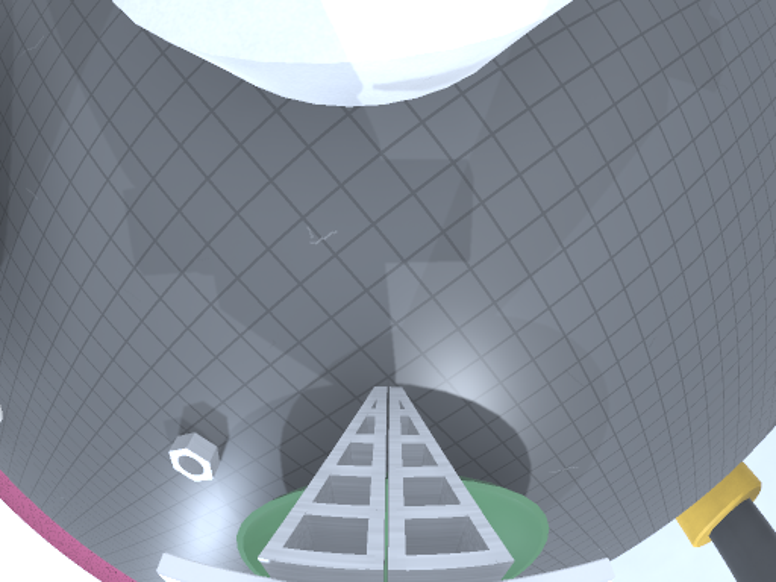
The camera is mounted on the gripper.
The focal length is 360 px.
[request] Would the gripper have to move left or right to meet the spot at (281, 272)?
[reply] left
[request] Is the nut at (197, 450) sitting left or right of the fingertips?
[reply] left
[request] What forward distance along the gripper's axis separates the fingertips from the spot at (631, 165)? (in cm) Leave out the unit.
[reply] 1.4
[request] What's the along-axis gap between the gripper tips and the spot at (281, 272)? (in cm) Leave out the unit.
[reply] 0.7
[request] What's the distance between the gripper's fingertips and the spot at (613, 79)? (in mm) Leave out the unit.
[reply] 133
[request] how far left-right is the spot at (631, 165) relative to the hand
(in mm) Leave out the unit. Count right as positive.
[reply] +81
